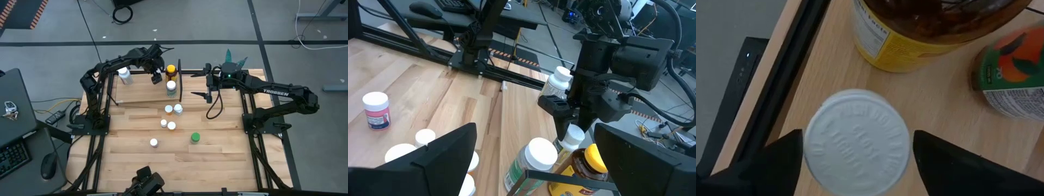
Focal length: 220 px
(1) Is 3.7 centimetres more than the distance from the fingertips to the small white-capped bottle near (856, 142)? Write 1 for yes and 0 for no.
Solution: 1
